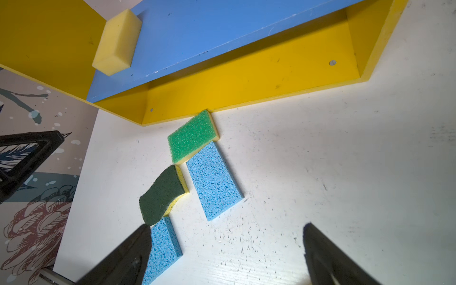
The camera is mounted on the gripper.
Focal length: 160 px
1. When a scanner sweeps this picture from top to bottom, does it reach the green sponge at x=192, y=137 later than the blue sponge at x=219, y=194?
no
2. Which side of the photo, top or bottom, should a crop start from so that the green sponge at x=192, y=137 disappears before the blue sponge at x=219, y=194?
top
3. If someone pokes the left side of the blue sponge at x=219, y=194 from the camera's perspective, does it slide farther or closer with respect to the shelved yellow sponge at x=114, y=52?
farther
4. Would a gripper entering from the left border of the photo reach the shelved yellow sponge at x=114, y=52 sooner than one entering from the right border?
yes
